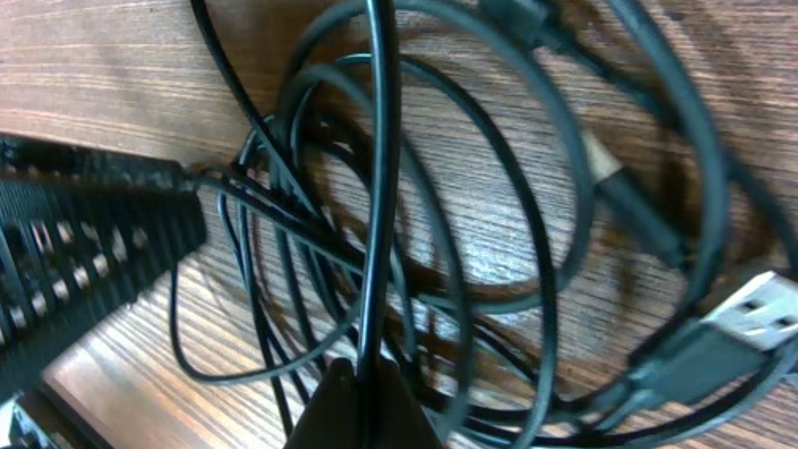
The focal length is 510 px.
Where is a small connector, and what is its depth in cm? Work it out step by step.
Position in the image: (710, 348)
Edges: (703, 302), (749, 372)
Size in the image = sqrt((749 - 703)^2 + (372 - 302)^2) = 84 px
True size: about 1.6 cm
Distance from the camera = focal length * true size / size in the image = 510 * 1.6 / 84 = 9.7 cm
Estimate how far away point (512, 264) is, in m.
0.123
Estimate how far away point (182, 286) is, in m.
0.236
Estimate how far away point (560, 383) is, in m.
0.125
